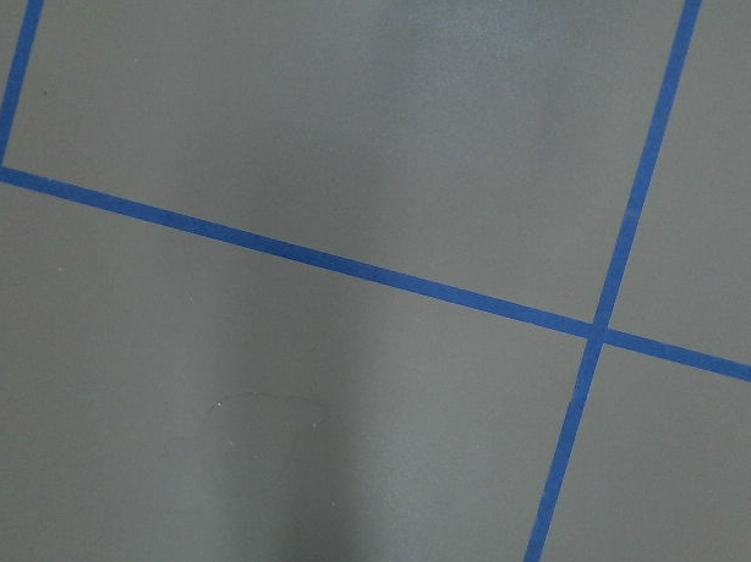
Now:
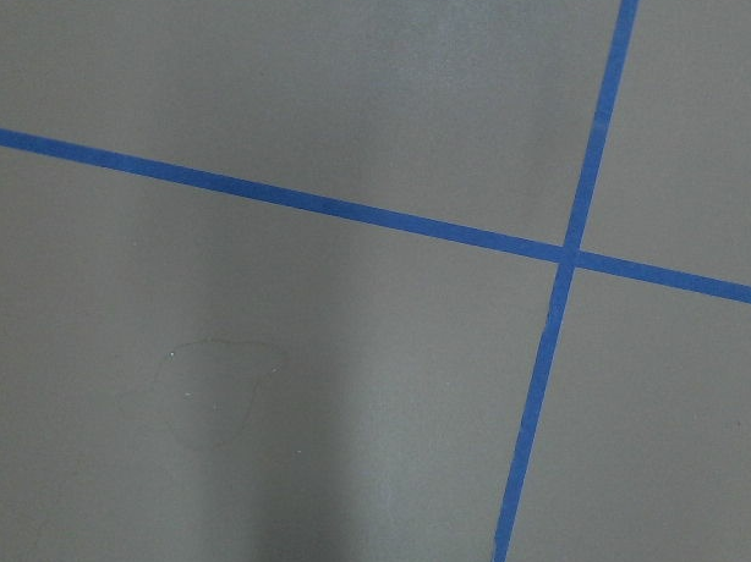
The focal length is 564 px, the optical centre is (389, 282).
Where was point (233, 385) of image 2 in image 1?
[273, 437]
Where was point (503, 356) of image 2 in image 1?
[531, 423]
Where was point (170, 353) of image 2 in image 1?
[217, 403]
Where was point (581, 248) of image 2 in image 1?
[610, 326]
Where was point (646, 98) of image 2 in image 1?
[676, 190]
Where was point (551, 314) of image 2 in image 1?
[578, 386]
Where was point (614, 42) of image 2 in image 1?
[649, 137]
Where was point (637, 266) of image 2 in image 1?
[662, 346]
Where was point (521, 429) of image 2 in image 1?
[544, 494]
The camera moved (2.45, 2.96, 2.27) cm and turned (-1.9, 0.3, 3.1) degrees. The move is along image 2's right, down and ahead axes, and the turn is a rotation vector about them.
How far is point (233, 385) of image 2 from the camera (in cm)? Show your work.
Match in image 1: (273, 437)
Lens distortion: small
Without the rotation = (273, 437) rotated by (1.9, -0.3, -3.1) degrees = (279, 423)
Parallax in x = 279 - 233 = 46 px
Pixels from centre = 279 - 389 = -110 px
Depth = (focal length × move right - pixels from centre × move ahead) / parallax = (564 × 2.45 - (-110) × 2.27) / 46 = (1381.8 - (-249.7)) / 46 = 1631.5 / 46 = 35.5 cm
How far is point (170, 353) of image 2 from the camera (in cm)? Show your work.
Match in image 1: (217, 403)
Lens distortion: small
Without the rotation = (217, 403) rotated by (1.9, -0.3, -3.1) degrees = (221, 393)
Parallax in x = 221 - 170 = 51 px
Pixels from centre = 221 - 389 = -168 px
Depth = (focal length × move right - pixels from centre × move ahead) / parallax = (564 × 2.45 - (-168) × 2.27) / 51 = (1381.8 - (-381.36)) / 51 = 1763.16 / 51 = 34.6 cm
